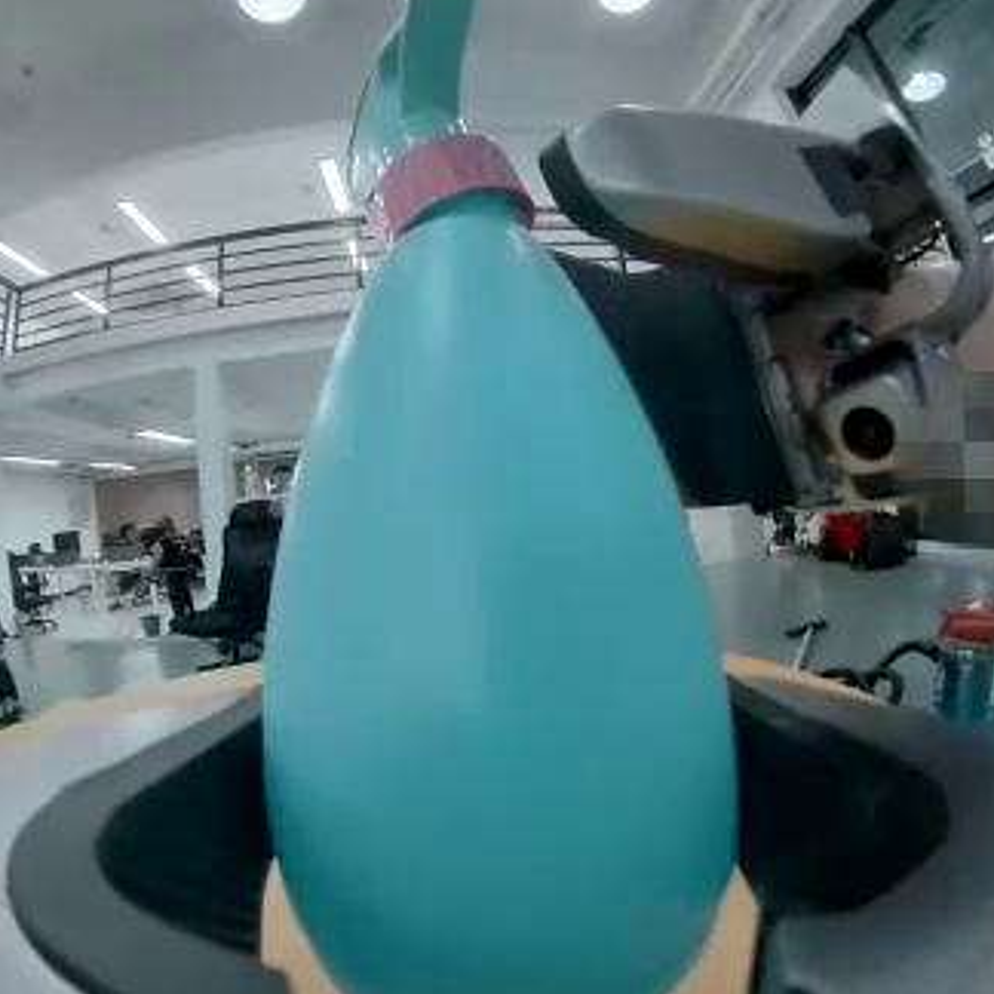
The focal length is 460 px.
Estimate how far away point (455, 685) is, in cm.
5.5
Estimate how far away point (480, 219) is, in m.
0.086
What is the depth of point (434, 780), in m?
0.053
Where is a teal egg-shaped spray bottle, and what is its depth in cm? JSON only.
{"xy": [498, 734], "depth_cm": 5.3}
